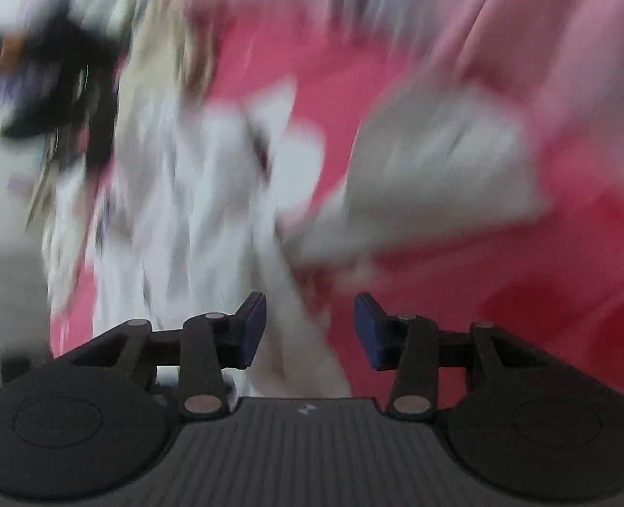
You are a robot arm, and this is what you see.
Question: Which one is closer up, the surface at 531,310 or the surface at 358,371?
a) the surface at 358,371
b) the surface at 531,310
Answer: b)

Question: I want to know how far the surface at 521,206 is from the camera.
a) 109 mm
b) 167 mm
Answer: b)

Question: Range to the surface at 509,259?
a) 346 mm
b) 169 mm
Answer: b)

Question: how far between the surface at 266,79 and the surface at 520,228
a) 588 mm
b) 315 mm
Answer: b)

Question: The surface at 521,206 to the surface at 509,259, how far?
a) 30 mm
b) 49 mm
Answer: a)

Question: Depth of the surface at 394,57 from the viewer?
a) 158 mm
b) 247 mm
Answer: b)

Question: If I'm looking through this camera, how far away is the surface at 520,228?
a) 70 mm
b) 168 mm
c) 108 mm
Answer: b)

